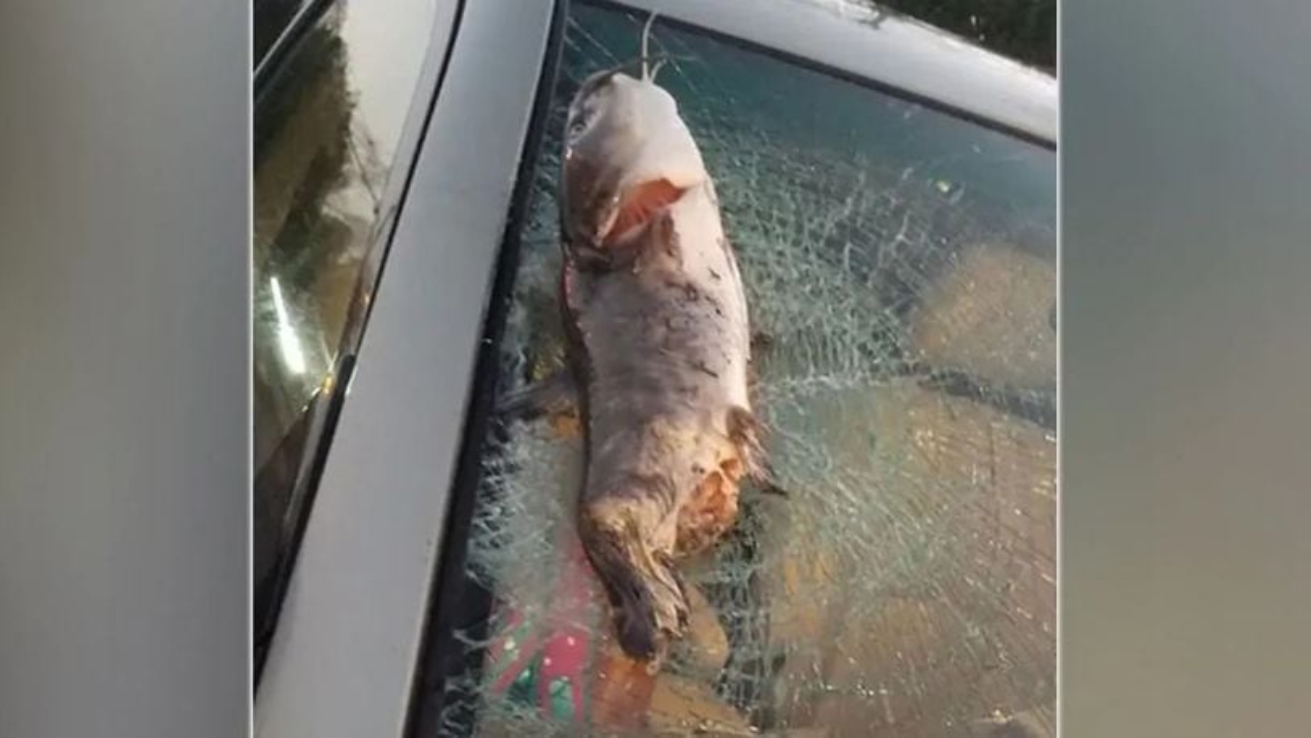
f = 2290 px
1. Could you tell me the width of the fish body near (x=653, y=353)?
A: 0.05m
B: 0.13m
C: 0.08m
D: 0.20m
B
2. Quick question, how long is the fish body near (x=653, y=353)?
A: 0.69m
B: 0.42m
B
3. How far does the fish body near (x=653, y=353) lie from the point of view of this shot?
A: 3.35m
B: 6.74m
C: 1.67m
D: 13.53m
C
